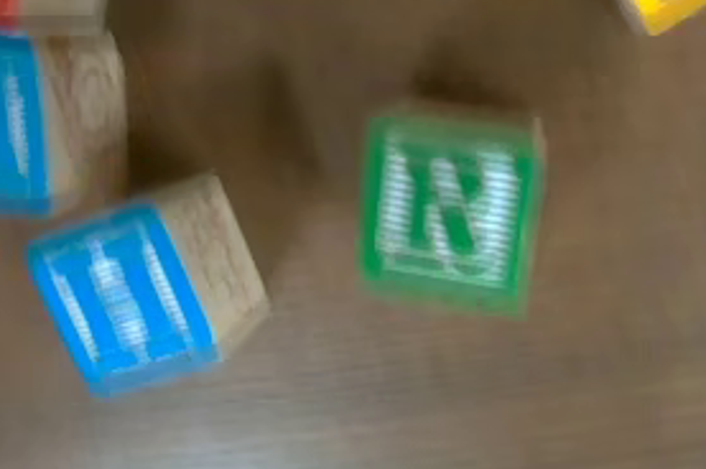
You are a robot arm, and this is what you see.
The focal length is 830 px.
The real width of the green-R cube at 457,159 is roughly 0.031 m.
From the viewpoint of this photo, the green-R cube at 457,159 is 0.145 m away.
